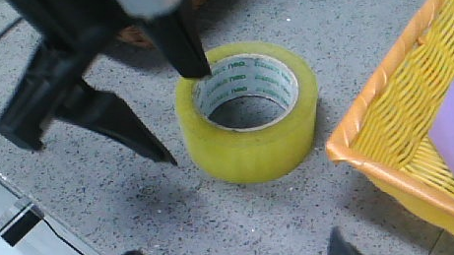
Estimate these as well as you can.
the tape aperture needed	10.3 cm
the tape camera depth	34.8 cm
